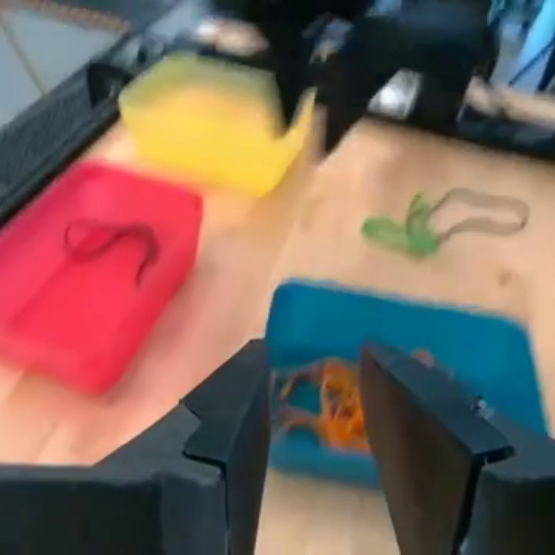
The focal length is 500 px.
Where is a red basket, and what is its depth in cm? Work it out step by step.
Location: (57, 295)
Endpoints: (10, 365), (133, 174)
Apparent size = sqrt((133 - 10)^2 + (365 - 174)^2) = 227 px
True size ≈ 18.9 cm
Depth = focal length * true size / apparent size = 500 * 18.9 / 227 = 41.6 cm
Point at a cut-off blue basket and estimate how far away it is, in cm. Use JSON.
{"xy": [329, 318], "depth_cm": 38.7}
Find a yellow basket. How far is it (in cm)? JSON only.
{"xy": [198, 107], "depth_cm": 62.8}
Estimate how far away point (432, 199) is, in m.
0.552
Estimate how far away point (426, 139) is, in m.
0.629
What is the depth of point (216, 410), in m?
0.072
